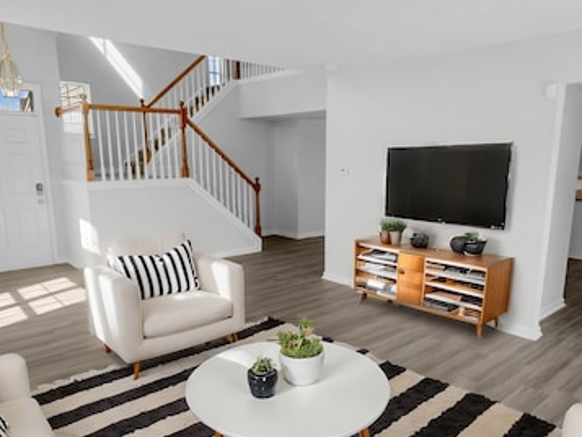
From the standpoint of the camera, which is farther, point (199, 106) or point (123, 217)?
point (199, 106)

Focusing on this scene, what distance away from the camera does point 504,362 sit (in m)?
3.53

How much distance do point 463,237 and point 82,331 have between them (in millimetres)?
3385

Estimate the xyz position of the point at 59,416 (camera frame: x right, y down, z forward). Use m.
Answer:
(-1.32, 1.14, 2.74)

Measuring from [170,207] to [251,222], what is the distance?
1836 mm

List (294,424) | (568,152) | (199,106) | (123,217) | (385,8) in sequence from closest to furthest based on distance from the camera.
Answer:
(294,424)
(385,8)
(568,152)
(123,217)
(199,106)

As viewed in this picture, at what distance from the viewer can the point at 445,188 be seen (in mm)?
4538

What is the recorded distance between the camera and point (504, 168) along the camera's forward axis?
410 centimetres

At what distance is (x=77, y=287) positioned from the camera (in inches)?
219

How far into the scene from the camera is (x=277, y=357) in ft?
8.26

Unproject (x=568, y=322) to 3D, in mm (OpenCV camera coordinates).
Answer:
(2507, 942, 4352)

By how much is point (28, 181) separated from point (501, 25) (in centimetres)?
566

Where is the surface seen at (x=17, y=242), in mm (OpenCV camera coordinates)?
(-3496, 330, 6439)

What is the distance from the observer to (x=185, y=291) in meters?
3.80

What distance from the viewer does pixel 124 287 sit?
10.3 ft

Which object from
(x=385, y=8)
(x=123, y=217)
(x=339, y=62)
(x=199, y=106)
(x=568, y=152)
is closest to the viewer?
(x=385, y=8)

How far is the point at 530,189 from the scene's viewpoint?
401 centimetres

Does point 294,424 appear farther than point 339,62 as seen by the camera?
No

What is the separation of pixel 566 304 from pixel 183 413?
399 cm

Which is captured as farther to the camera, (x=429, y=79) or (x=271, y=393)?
(x=429, y=79)

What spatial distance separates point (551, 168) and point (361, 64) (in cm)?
213

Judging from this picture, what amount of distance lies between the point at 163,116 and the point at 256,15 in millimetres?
4509

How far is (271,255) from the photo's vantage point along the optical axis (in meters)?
7.22
